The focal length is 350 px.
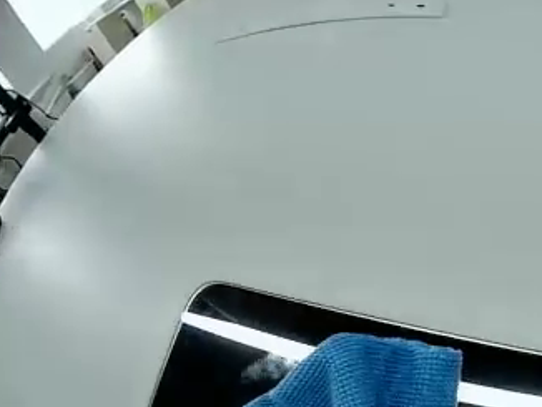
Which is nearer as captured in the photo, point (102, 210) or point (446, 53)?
point (446, 53)

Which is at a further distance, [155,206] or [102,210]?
[102,210]

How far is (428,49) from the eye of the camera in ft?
0.864

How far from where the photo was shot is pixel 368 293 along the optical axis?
0.494ft

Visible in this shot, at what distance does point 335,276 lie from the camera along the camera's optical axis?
16.3 centimetres

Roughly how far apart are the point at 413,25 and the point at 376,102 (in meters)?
0.143

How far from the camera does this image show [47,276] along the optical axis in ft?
0.955

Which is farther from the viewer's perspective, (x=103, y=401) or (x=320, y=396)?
(x=103, y=401)

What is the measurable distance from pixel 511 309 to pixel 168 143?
296 millimetres

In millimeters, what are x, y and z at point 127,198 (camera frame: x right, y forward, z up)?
(-127, 291, 10)

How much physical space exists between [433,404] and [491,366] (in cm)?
3.7

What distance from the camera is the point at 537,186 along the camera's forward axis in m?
0.148

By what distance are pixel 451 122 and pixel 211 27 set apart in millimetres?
459

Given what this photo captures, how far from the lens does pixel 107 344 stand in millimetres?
202

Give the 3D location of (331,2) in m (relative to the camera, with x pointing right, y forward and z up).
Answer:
(0.064, 0.409, 0.274)

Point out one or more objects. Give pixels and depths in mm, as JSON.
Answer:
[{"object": "blue cloth", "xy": [351, 389], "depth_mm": 94}]

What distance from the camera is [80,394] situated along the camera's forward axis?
19.0 centimetres

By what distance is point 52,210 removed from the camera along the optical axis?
371mm
